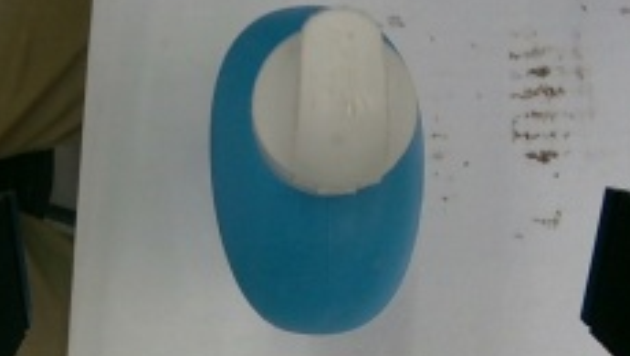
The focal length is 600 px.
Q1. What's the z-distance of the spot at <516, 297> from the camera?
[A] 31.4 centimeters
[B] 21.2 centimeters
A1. [A]

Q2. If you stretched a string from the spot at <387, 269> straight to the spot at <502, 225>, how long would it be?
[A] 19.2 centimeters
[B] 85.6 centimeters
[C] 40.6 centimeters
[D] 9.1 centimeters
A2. [A]

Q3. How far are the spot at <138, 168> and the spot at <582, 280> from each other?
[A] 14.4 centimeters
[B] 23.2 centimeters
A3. [B]

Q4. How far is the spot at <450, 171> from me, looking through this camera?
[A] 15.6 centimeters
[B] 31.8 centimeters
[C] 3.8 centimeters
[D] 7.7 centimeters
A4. [B]

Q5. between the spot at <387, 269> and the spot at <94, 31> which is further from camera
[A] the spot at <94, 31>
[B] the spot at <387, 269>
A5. [A]

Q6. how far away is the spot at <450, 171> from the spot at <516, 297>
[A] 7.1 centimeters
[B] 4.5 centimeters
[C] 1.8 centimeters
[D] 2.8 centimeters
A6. [A]

